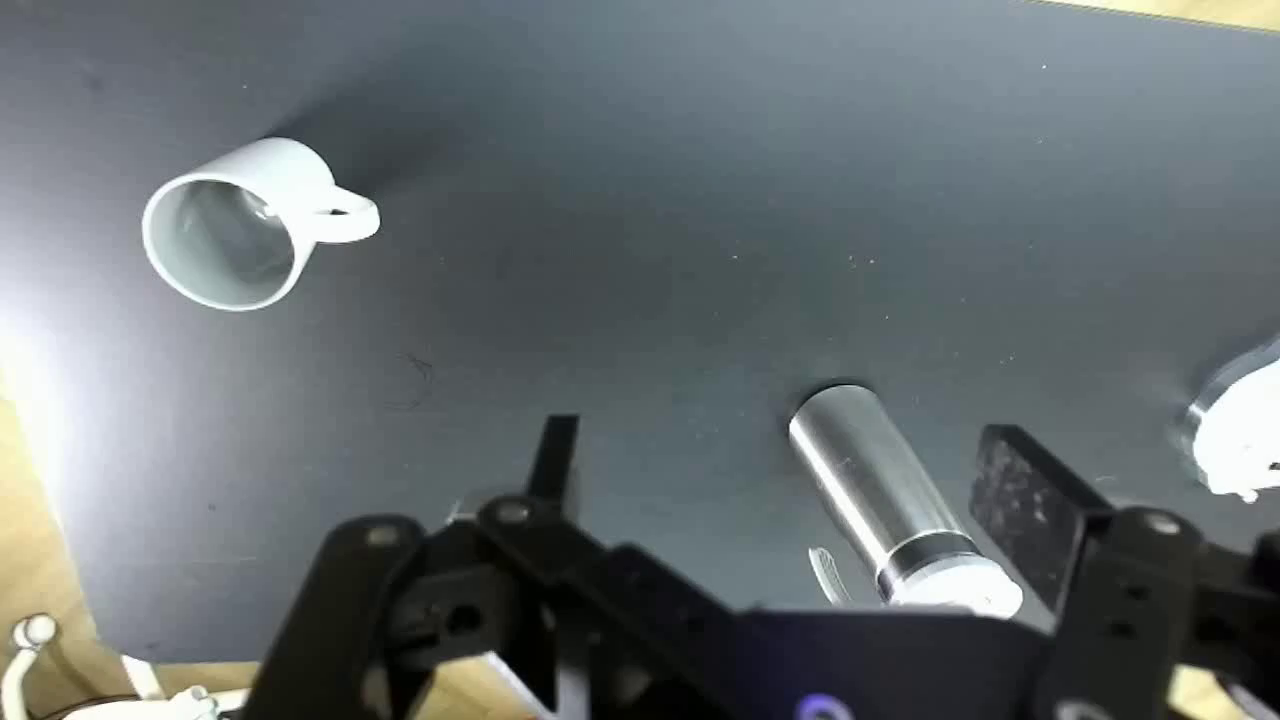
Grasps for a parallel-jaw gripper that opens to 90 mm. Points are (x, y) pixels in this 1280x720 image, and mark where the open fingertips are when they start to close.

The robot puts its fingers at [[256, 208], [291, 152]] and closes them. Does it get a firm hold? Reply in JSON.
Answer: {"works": true}

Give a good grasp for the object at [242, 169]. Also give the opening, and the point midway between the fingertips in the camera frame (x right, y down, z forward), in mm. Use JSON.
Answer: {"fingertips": [[231, 149], [313, 277]], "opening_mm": 90, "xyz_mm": [-236, -94, 469]}

